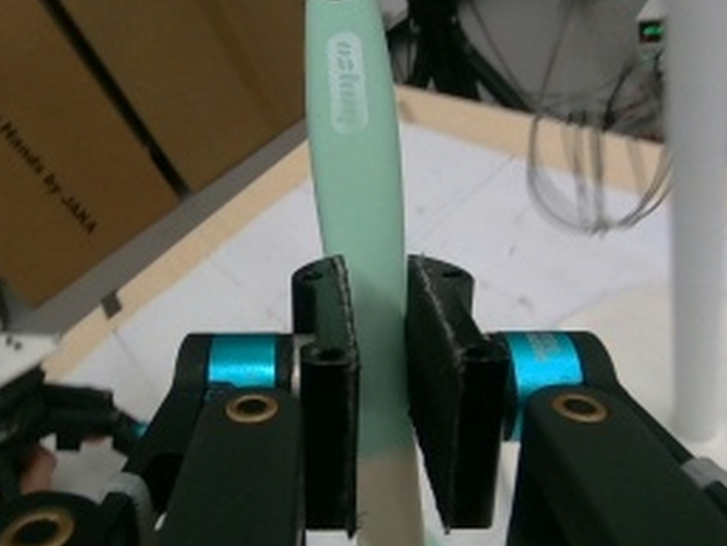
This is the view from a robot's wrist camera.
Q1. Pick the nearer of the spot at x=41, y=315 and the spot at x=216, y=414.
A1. The spot at x=216, y=414.

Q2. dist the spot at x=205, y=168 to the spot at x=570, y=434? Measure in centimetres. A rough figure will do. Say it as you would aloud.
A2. Two hundred twenty-two centimetres.

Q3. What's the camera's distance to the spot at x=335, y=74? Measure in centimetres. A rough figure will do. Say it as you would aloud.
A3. Twelve centimetres.

